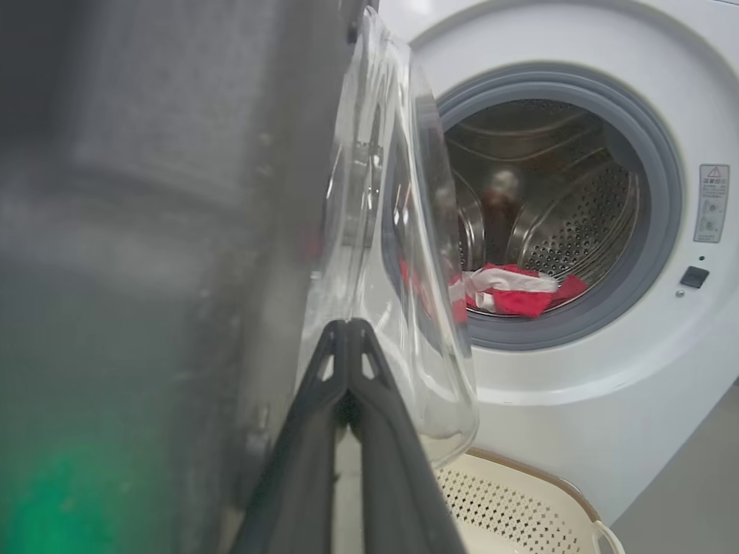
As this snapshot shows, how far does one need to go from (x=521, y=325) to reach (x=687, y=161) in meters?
0.261

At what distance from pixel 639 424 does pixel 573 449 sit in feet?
0.310

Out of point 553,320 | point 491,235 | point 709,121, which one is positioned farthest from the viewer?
point 491,235

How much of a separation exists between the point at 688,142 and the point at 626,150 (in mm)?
56

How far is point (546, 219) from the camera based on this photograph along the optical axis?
0.810m

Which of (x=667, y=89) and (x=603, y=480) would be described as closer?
(x=667, y=89)

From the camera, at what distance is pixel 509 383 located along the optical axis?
551 millimetres

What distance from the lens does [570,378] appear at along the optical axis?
20.60 inches

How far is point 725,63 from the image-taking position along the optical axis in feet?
1.175

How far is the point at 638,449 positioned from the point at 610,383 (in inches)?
4.44

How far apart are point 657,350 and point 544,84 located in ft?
1.150

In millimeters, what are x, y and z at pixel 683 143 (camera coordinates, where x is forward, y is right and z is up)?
(403, 328, 140)

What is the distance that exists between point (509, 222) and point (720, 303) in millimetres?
440

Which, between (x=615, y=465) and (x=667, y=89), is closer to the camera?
(x=667, y=89)

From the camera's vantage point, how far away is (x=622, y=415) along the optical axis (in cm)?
50.4

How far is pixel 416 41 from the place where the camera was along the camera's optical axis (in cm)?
42.5

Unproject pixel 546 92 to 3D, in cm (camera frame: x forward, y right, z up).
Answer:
(42.2, 19.3, 20.0)

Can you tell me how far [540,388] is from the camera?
0.539 m

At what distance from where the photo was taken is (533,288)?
565 millimetres

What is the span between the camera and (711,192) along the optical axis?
1.347ft

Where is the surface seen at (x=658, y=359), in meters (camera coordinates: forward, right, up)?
(0.472, 0.361, -0.104)

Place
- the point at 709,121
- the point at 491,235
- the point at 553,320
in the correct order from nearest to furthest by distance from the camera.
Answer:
the point at 709,121 → the point at 553,320 → the point at 491,235
